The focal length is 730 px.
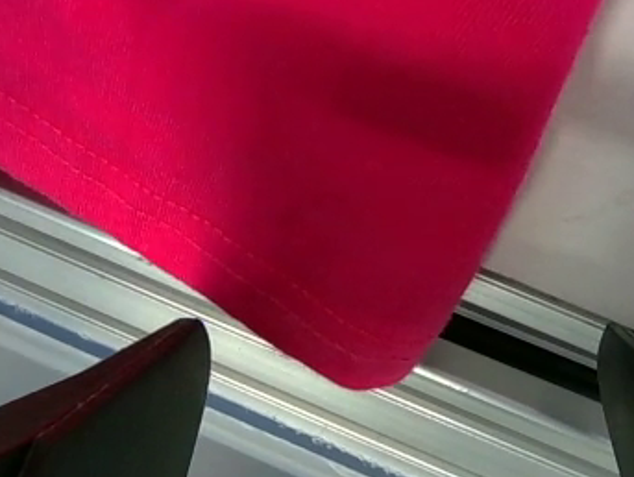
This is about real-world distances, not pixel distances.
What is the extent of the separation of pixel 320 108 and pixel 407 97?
1.5 centimetres

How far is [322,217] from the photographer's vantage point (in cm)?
13.1

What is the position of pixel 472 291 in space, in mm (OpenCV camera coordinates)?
(28, 9, 129)

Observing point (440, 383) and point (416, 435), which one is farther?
point (416, 435)

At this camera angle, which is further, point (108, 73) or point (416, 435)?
point (416, 435)

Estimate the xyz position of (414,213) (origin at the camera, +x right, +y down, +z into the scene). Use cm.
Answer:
(1.6, -0.4, 12.0)

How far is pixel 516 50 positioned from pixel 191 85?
0.183 feet

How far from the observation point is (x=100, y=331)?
0.722 ft

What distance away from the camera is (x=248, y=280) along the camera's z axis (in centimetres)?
14.5

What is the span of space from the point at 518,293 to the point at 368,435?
0.09 metres

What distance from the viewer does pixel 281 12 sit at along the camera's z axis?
102mm

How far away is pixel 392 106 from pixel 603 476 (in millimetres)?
105

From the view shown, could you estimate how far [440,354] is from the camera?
15.2cm

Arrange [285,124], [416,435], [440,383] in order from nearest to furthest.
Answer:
[285,124] < [440,383] < [416,435]

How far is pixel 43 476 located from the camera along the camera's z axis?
0.09 meters

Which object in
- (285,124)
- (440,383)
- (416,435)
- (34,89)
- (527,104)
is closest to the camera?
(527,104)

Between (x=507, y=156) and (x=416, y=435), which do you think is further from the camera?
(x=416, y=435)

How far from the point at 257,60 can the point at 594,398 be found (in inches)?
3.62

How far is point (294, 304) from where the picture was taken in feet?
0.48

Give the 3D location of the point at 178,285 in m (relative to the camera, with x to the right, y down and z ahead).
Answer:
(-0.033, 0.011, 0.179)

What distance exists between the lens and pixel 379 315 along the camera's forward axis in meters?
0.14

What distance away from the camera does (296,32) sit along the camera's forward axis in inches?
4.07

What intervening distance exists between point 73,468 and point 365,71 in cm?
6.5
